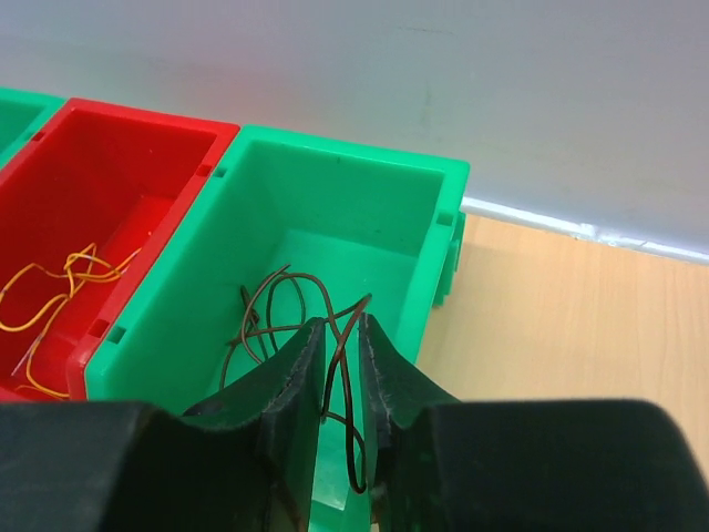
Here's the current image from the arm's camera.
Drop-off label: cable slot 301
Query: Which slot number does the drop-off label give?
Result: Slot 301
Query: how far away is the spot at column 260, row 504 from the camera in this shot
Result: About 6.1 centimetres.
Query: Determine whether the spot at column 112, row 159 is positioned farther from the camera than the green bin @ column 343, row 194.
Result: Yes.
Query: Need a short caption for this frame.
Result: Gripper with tangled wire over a bin
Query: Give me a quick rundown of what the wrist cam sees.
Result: Two dark gripper fingers are over a green bin, with a tangled brown wire or cable at their tips. A red bin with a thin yellow wire in it sits to the left, with part of another green bin beyond it. The bins are in front of a plain pale wall, with a light wood-look surface on the right.
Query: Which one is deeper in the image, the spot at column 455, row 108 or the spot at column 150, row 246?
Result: The spot at column 455, row 108.
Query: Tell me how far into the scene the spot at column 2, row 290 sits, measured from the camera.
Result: About 23.8 centimetres.
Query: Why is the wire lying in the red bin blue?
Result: It isn't blue, the wire in the red bin is yellow.
